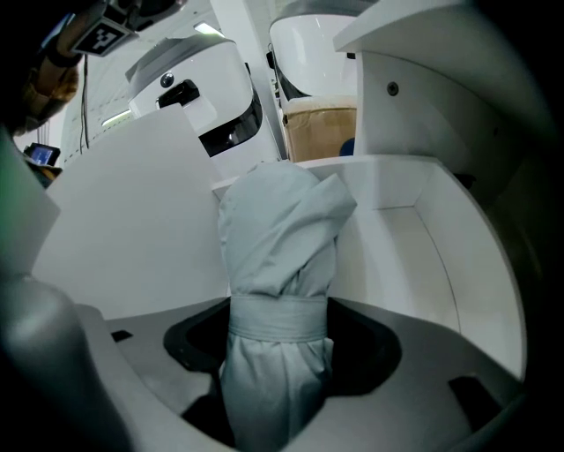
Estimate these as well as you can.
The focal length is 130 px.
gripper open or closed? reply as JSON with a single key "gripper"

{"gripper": "closed"}

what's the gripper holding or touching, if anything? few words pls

a folded pale grey-blue umbrella

What depth would a depth sensor at the camera report for pixel x=259, y=255 in cm? Roughly is fine.

9 centimetres

What's the camera's distance to the folded pale grey-blue umbrella at x=282, y=256 in cm? Roughly is fine.

8 centimetres

Find the depth of pixel x=292, y=178. In cm, please. Roughly is fine.

10 centimetres

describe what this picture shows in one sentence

A wrist camera view of a folded pale grey-blue umbrella between the gripper's black pads, with a white open bin beyond it and white robot-like machines and a cardboard box in the background.

Distance of pixel x=321, y=321 relative to the folded pale grey-blue umbrella at x=282, y=256 in cm? Roughly is fine.

5 centimetres

